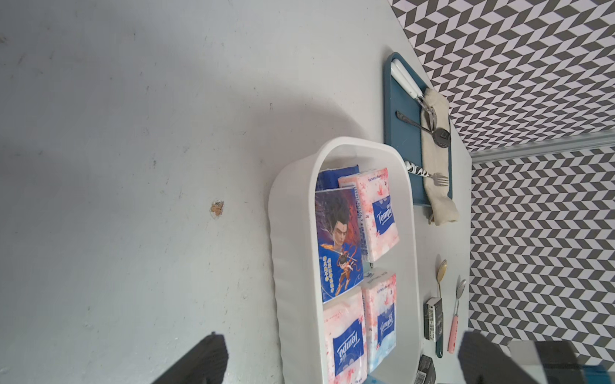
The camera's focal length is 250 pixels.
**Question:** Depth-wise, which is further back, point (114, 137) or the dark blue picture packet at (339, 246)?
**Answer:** the dark blue picture packet at (339, 246)

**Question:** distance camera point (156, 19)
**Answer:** 15.8 centimeters

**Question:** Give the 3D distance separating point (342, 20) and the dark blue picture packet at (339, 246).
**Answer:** 26.3 centimeters

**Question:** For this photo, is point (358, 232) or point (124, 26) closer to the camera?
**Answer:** point (124, 26)

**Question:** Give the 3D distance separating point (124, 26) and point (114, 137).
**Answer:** 5.9 centimeters

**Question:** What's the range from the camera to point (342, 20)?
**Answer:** 30.4 centimeters

